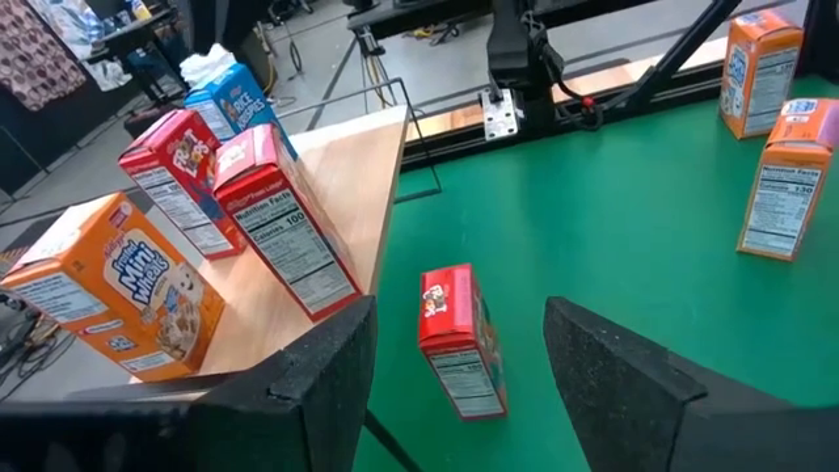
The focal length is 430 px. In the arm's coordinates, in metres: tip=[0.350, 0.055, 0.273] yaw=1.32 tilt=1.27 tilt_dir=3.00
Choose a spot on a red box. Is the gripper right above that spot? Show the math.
Red box: at (167, 159)
Going straight down, the gripper lands: below the picture
Offset right in the picture: about -0.236 m
Offset up in the picture: about 0.239 m
Picture right, in the arm's axes = (cos(yaw), sin(yaw)) = (cos(1.32), sin(1.32)) = (0.248, 0.969)
Picture up, in the arm's axes = (-sin(yaw), cos(yaw)) = (-0.969, 0.248)
Move = offset right * picture right + offset up * picture up = -0.236 * (0.248, 0.969) + 0.239 * (-0.969, 0.248) = (-0.290, -0.169) m
New position = tip + move = (0.350, 0.055) + (-0.290, -0.169) = (0.060, -0.114) m
Distance to move = sqrt((-0.290)^2 + (-0.169)^2) = 0.336 m
Lined up (within 0.02 m)? 0.336 >= 0.02, so no
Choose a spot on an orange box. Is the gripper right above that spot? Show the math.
Orange box: at (102, 274)
Going straight down, the gripper lands: below the picture
Offset right in the picture: about -0.226 m
Offset up in the picture: about 0.115 m
Picture right, in the arm's axes = (cos(yaw), sin(yaw)) = (cos(1.32), sin(1.32)) = (0.248, 0.969)
Picture up, in the arm's axes = (-sin(yaw), cos(yaw)) = (-0.969, 0.248)
Move = offset right * picture right + offset up * picture up = -0.226 * (0.248, 0.969) + 0.115 * (-0.969, 0.248) = (-0.167, -0.190) m
New position = tip + move = (0.350, 0.055) + (-0.167, -0.190) = (0.183, -0.135) m
Distance to move = sqrt((-0.167)^2 + (-0.190)^2) = 0.253 m
Lined up (within 0.02 m)? 0.253 >= 0.02, so no
